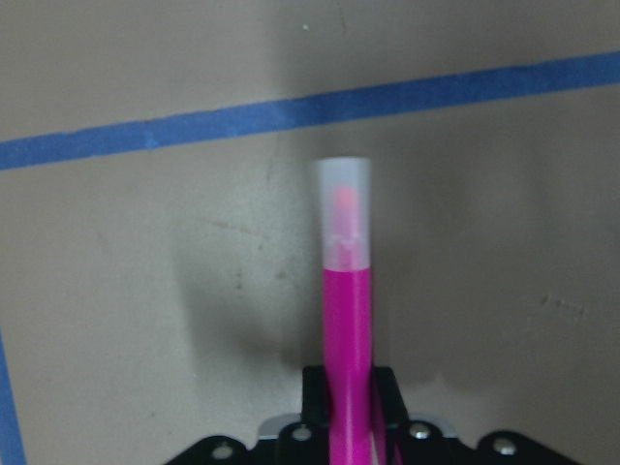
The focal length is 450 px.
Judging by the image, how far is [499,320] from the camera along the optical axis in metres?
0.15

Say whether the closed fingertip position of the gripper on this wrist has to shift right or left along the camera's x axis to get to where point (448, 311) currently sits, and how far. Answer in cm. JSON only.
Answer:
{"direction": "right", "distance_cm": 3.4}

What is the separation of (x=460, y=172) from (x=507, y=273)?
38 millimetres

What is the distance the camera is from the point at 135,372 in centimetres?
16.3

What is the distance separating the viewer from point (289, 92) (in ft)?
0.49

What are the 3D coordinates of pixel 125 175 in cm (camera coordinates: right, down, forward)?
(-6.5, -2.0, 15.6)

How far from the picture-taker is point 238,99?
15.2cm

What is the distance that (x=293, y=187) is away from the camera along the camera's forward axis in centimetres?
15.3

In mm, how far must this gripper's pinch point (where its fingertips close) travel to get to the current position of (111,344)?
87

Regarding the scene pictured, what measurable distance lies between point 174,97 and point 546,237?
0.13 meters

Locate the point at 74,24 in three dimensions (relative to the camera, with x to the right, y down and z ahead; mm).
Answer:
(-81, -71, 152)

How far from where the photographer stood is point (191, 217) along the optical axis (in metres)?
0.16

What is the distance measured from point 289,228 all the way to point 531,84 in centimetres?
9.3

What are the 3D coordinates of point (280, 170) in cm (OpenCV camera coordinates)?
(-1.1, -2.2, 15.3)

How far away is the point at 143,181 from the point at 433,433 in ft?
0.39

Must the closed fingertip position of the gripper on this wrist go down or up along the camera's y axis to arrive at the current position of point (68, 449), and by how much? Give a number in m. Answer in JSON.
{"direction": "down", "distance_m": 0.023}

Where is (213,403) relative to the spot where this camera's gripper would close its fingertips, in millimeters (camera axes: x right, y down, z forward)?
(-48, 4, 2)

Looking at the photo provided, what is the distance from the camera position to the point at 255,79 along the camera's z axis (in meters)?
0.15

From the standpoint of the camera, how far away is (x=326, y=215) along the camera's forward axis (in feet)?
0.49

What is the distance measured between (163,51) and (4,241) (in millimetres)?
89

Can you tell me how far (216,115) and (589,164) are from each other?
0.411 feet

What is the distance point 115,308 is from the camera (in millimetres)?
161
